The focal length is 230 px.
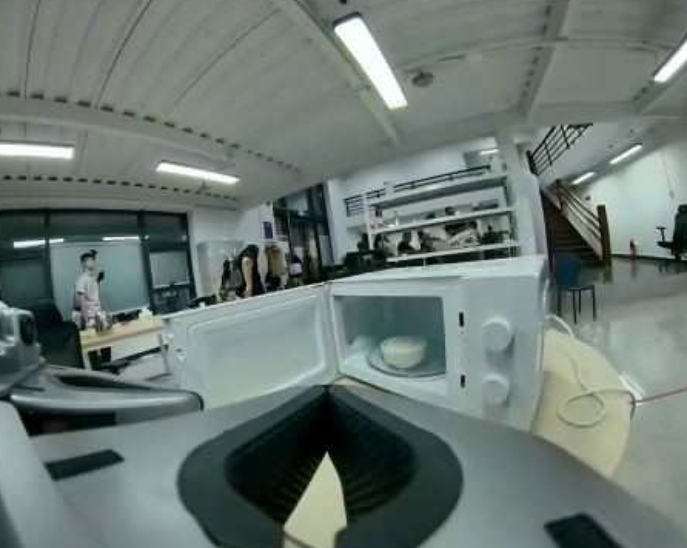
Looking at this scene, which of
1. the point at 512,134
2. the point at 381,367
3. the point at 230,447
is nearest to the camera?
the point at 230,447

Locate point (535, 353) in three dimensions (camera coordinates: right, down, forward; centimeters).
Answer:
(23.4, 9.7, 23.5)

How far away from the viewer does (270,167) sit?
3.45m

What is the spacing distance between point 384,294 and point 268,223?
5.13 m

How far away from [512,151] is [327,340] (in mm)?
3643

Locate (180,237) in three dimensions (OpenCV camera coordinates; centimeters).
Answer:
(-318.3, -70.6, 395.9)

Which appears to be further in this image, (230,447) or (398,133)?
(398,133)

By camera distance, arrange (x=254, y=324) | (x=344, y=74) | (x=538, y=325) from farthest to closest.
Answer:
(x=344, y=74), (x=254, y=324), (x=538, y=325)

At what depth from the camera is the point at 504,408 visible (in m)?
0.26

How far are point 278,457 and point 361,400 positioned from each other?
0.04 m

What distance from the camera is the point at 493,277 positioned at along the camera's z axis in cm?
27.1

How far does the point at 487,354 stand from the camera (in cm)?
28.1

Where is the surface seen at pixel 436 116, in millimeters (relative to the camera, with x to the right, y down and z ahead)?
(1328, -2197, 2789)

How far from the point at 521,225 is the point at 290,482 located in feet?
11.96

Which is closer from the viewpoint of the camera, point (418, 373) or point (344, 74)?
point (418, 373)

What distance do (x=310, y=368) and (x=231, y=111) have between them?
110.08 inches

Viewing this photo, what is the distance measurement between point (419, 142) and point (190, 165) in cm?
328.1

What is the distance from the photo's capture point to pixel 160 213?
364.8 centimetres

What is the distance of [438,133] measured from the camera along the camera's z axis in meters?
3.10

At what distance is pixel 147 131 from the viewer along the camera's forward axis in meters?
1.76

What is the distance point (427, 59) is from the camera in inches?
67.39

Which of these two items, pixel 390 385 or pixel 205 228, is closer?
pixel 390 385

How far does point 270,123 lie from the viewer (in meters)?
2.50
